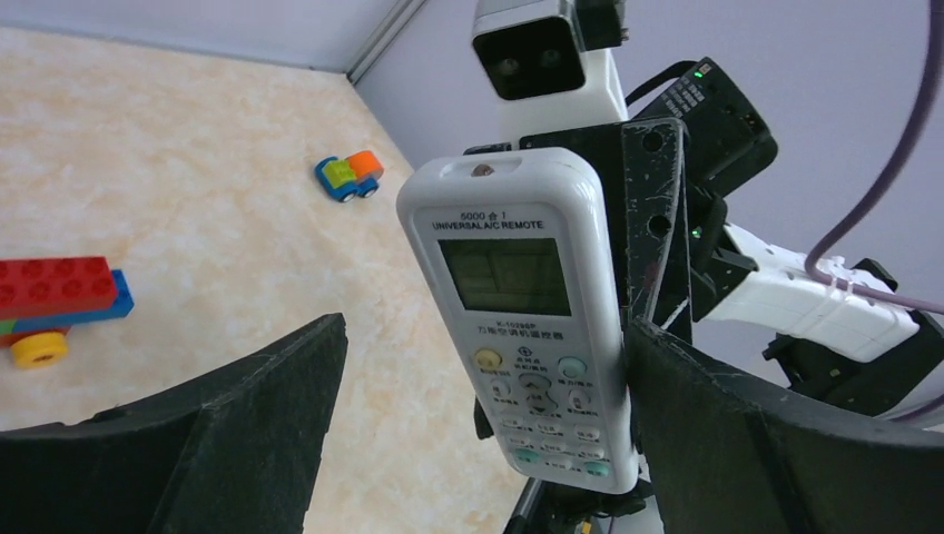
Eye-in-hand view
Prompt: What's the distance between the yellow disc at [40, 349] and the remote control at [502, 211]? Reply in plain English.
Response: The distance from the yellow disc at [40, 349] to the remote control at [502, 211] is 0.359 metres.

